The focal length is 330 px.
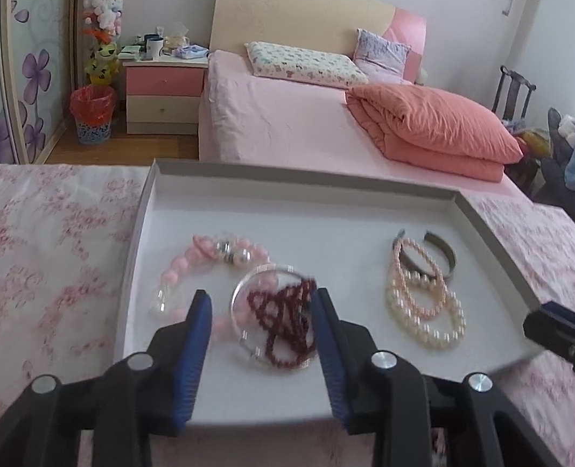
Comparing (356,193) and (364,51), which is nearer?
(356,193)

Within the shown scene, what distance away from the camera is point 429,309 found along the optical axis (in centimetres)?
24.3

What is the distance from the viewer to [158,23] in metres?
1.585

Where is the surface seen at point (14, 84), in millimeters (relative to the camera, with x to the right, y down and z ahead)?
(-1106, -605, 901)

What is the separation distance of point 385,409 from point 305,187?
249 millimetres

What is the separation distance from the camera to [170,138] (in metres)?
1.748

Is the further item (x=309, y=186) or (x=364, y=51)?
(x=364, y=51)

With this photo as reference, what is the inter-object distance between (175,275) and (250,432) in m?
0.108

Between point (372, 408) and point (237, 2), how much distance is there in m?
2.060

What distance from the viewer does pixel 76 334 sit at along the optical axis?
0.161m

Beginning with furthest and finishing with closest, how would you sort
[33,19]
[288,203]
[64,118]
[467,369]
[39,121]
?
[64,118] → [39,121] → [33,19] → [288,203] → [467,369]

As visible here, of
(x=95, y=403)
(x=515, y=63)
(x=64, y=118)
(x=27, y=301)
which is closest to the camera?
(x=95, y=403)

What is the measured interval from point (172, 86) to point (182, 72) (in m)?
0.093

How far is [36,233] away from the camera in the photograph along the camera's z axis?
20.5 centimetres

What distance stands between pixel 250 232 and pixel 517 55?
327.8 centimetres

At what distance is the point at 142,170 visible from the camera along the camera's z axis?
0.962ft

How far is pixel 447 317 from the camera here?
0.241 metres

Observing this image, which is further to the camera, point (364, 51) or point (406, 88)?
point (364, 51)

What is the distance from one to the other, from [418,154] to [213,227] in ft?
3.516

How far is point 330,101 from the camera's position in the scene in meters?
1.462

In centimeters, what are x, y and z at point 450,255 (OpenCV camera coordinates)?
(15.8, 2.2, 29.1)

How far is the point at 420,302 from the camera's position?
0.246 metres

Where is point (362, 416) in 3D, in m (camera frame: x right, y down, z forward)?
(0.018, 0.042, 0.066)
